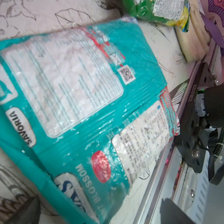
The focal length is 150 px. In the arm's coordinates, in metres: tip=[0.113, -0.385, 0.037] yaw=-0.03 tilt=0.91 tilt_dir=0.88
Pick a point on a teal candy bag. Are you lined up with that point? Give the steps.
Teal candy bag: at (66, 103)
Where the gripper would land, going straight down: (100, 206)
Offset right in the image ≈ -0.027 m
Offset up in the image ≈ 0.055 m
Image right, in the arm's axes = (cos(yaw), sin(yaw)) = (cos(-0.03), sin(-0.03)) = (1.000, -0.030)
Image up, in the arm's axes = (-sin(yaw), cos(yaw)) = (0.030, 1.000)
Move = offset right × image right + offset up × image up = -0.027 × (1.000, -0.030) + 0.055 × (0.030, 1.000) = (-0.025, 0.056) m
Target = tip + move = (0.113, -0.385) + (-0.025, 0.056) = (0.088, -0.329) m
Length of the move = √((-0.025)² + 0.056²) = 0.061 m
Lined up (within 0.02 m)? 0.061 ≥ 0.02, so no
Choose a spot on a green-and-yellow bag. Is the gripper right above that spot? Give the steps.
Green-and-yellow bag: at (156, 0)
Where the gripper would land, going straight down: (100, 206)
Offset right in the image ≈ 0.069 m
Offset up in the image ≈ 0.179 m
Image right, in the arm's axes = (cos(yaw), sin(yaw)) = (cos(-0.03), sin(-0.03)) = (1.000, -0.030)
Image up, in the arm's axes = (-sin(yaw), cos(yaw)) = (0.030, 1.000)
Move = offset right × image right + offset up × image up = 0.069 × (1.000, -0.030) + 0.179 × (0.030, 1.000) = (0.074, 0.177) m
Target = tip + move = (0.113, -0.385) + (0.074, 0.177) = (0.187, -0.208) m
Length of the move = √(0.074² + 0.177²) = 0.192 m
Lined up (within 0.02 m)? 0.192 ≥ 0.02, so no
